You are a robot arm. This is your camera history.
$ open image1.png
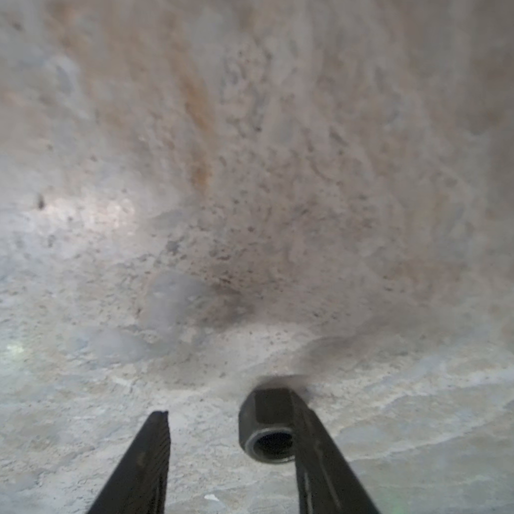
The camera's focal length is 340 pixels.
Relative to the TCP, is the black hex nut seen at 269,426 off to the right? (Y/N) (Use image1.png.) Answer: Y
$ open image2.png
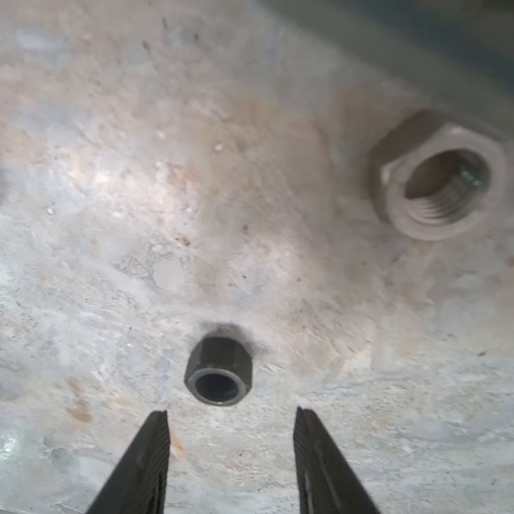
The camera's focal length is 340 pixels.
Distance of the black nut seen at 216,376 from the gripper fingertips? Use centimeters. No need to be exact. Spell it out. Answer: Two centimetres
